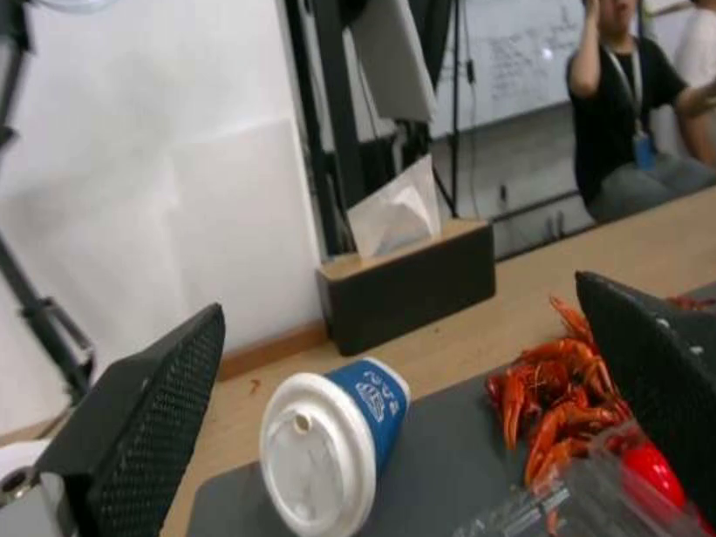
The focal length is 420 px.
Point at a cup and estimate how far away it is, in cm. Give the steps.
Location: (329, 425)
Edge pixels: (262, 422), (384, 466)
Apparent size = √((384 - 262)² + (466 - 422)²) = 130 px
True size ≈ 8.8 cm
Depth = focal length × true size / apparent size = 420 × 8.8 / 130 = 28.4 cm
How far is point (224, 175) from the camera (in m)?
0.525
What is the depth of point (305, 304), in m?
0.580
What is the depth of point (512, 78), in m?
2.444
